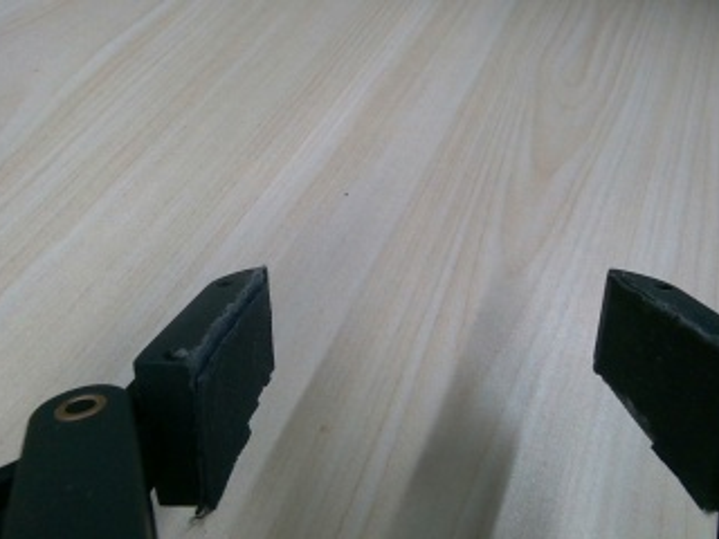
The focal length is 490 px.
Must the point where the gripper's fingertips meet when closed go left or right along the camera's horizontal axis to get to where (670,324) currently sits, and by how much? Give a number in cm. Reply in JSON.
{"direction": "right", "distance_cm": 3.2}

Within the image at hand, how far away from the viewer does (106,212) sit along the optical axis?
14.6cm

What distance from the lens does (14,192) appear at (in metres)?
0.15

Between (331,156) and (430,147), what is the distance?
0.03m

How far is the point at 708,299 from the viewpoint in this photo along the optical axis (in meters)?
0.14

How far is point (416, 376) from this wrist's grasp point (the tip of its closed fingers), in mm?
27

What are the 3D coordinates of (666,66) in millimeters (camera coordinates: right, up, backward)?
(132, 87, -199)

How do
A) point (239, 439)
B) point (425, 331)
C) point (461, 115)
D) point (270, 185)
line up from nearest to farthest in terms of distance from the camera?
point (239, 439)
point (425, 331)
point (270, 185)
point (461, 115)

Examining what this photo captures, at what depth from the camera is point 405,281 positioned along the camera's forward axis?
0.14 meters

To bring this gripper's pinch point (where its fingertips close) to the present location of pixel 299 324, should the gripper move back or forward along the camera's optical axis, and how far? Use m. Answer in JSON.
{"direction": "forward", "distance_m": 0.021}

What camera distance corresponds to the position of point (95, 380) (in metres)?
0.12

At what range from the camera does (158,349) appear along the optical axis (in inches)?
2.72

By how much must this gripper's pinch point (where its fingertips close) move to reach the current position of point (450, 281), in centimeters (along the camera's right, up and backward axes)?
(0.9, 0.3, -3.1)

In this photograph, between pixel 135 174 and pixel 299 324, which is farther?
pixel 135 174

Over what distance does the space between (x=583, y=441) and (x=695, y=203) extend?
10.1cm

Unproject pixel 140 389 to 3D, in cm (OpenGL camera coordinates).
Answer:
(-2.9, -1.6, -6.7)

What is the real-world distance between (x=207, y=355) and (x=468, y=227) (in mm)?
103

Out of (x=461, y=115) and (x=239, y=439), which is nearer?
(x=239, y=439)

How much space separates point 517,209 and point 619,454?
0.255ft

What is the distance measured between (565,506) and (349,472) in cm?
5.3

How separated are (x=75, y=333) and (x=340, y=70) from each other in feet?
0.41

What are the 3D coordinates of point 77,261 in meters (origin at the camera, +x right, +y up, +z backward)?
(-0.077, 0.002, -0.138)

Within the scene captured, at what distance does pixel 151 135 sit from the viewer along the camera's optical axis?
160mm

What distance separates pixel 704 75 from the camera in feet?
0.65

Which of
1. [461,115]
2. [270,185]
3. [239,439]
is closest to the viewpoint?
[239,439]

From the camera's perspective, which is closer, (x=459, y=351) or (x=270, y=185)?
(x=459, y=351)

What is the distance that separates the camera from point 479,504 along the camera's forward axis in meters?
0.11
